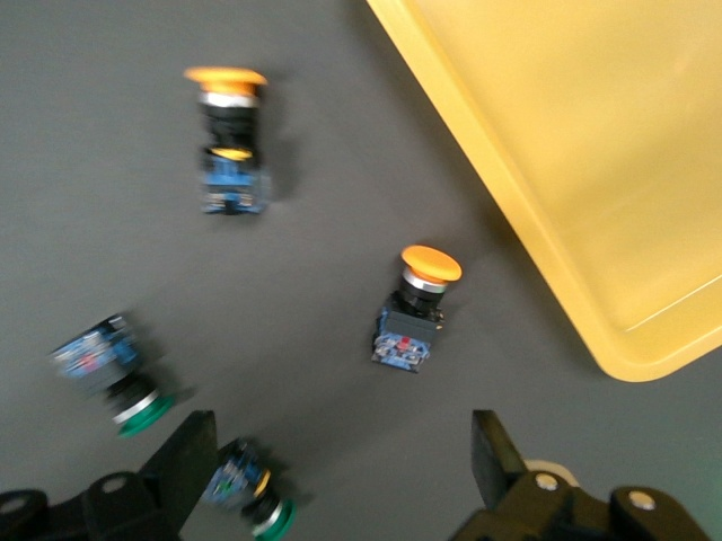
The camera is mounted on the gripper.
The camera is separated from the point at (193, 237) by 28.1 cm.
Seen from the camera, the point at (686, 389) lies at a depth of 32.4 cm.
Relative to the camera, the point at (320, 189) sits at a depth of 27.3 cm.
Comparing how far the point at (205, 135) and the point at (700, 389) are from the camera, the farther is the point at (700, 389).
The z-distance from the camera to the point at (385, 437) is 33.3 cm.
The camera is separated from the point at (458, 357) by 31.3 cm.
